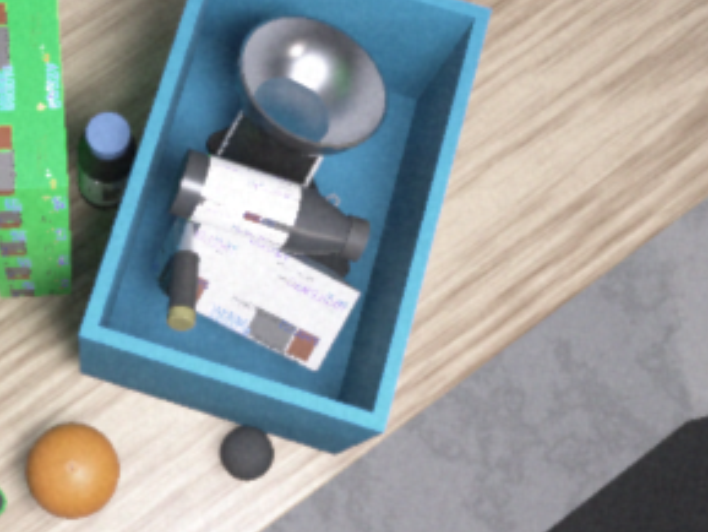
What's the distance from my viewpoint to the box at (13,74)?
[A] 1.066 meters [B] 1.546 meters [C] 0.735 meters [D] 2.242 meters
Answer:
C
Is the bottle at (263,209) or point (331,383) the nearer one?
[A] point (331,383) [B] the bottle at (263,209)
Answer:
B
What's the camera's distance to point (417,20)?
[A] 0.252 meters [B] 0.967 meters [C] 0.494 meters [D] 1.892 meters
Answer:
B
What is the distance between point (483,471) and the box at (13,74), measured point to point?
[A] 1.225 meters [B] 0.792 meters
Answer:
A
